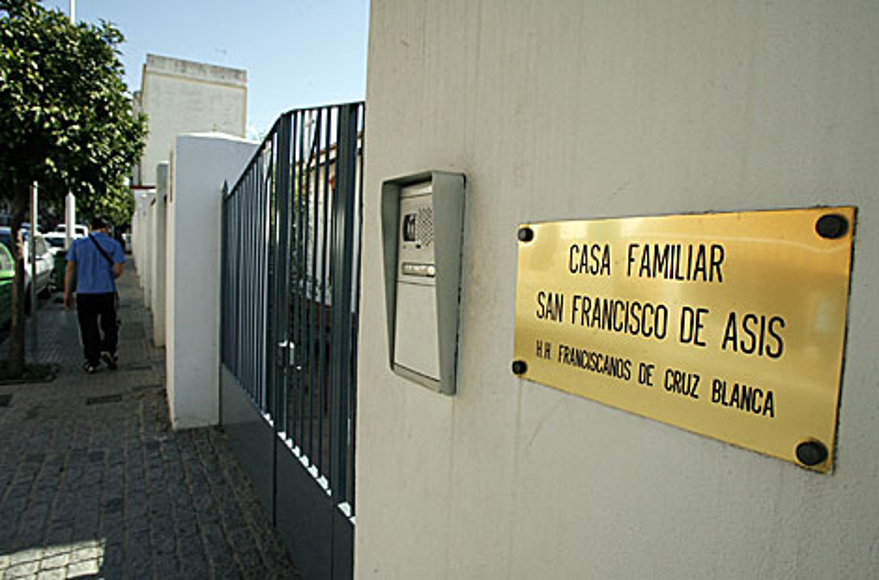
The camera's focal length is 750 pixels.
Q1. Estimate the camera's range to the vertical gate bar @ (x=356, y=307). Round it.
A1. Approx. 320 cm

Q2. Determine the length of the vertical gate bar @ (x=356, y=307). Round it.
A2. Approx. 177 cm

